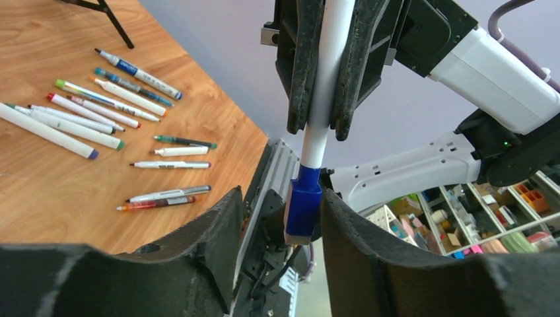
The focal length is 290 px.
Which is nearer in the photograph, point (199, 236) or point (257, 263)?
point (199, 236)

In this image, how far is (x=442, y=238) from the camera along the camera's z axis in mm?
4099

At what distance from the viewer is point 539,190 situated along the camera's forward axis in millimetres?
3814

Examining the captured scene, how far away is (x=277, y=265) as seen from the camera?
0.453 meters

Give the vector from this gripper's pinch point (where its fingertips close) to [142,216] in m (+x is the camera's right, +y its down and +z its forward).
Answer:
(-0.165, 0.047, 0.182)

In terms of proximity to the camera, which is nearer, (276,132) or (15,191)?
(15,191)

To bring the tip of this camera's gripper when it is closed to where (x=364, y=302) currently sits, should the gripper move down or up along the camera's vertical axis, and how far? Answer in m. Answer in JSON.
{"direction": "down", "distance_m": 0.018}

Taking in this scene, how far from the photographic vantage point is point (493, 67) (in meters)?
0.271

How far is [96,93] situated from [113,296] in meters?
0.401

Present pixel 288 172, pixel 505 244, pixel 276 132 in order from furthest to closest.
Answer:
pixel 505 244
pixel 276 132
pixel 288 172

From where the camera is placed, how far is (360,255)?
0.075 metres

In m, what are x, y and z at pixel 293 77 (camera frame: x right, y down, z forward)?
(0.003, -0.030, 0.102)

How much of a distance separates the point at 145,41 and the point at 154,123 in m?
0.198

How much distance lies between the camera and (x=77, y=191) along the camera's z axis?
0.291 m

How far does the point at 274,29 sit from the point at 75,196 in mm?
264

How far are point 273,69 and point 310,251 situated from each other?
1.336ft

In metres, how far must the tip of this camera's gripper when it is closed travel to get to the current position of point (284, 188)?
0.478

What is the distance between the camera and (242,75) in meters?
0.670

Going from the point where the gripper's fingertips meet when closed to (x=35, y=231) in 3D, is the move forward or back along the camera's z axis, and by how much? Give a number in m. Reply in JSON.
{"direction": "forward", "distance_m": 0.097}

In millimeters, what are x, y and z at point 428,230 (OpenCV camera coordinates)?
(2115, 1017, 4192)

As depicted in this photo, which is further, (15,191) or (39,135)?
(39,135)

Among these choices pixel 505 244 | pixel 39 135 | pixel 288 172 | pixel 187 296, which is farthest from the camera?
pixel 505 244

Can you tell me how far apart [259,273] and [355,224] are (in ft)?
1.179

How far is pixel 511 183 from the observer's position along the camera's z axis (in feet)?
1.224

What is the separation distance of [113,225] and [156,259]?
289 millimetres

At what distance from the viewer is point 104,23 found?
0.459 meters

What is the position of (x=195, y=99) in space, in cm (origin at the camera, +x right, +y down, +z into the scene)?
(-17.2, -11.8, 54.4)
